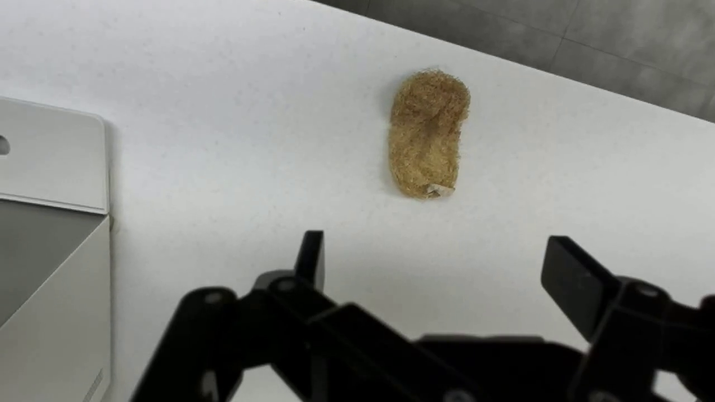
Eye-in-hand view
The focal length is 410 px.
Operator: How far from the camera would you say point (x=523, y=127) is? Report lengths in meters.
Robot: Point (x=523, y=127) sits about 0.428 m away.
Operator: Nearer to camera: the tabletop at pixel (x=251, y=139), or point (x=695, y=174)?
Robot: That's the tabletop at pixel (x=251, y=139).
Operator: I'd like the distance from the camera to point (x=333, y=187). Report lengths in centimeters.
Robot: Roughly 43.9 cm from the viewpoint.
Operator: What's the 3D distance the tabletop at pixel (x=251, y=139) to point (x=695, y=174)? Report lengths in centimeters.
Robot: About 50.3 cm apart.
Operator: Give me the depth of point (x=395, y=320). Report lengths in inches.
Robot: Its depth is about 20.7 in.
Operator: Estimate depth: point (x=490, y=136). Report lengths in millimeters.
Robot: 430 mm or so.
